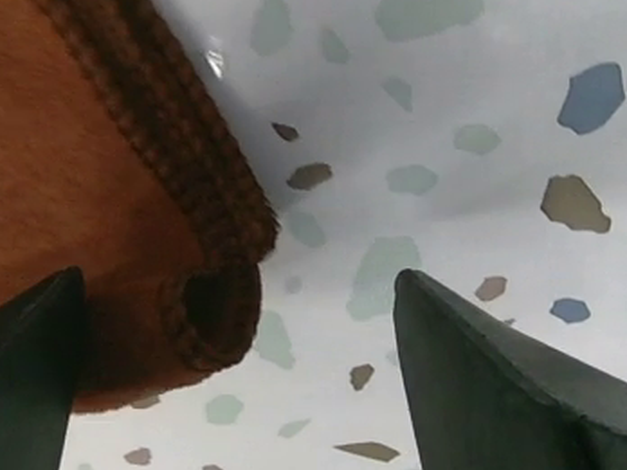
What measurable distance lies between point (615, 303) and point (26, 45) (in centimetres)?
14.7

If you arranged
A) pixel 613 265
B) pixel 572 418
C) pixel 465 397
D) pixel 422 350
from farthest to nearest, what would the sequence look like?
pixel 613 265 → pixel 422 350 → pixel 465 397 → pixel 572 418

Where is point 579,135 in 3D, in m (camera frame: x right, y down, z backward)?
(0.055, -0.021, -0.153)

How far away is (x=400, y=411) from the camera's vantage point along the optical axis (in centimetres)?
20.4

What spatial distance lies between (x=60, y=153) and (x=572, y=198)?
113mm

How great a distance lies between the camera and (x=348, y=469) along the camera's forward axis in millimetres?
220

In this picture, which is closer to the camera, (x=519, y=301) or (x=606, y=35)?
(x=606, y=35)

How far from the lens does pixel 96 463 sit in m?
0.226

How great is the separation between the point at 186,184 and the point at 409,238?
0.055 m

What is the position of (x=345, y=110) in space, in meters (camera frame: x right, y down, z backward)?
(0.006, -0.026, -0.151)

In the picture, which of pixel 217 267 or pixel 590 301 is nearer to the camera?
pixel 217 267

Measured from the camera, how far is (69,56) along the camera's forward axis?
0.137 meters

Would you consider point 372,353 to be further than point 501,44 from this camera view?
Yes

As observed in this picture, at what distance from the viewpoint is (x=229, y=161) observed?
151mm

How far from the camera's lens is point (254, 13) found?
0.456ft

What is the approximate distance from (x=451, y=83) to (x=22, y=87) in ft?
0.291

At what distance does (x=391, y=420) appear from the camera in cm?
20.7

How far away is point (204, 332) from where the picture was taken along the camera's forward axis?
0.139m

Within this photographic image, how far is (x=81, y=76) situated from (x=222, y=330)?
59mm

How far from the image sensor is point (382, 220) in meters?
0.167

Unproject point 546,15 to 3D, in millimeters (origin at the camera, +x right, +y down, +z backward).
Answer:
(44, -42, -138)

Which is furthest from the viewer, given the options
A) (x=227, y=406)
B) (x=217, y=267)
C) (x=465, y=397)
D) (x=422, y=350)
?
(x=227, y=406)
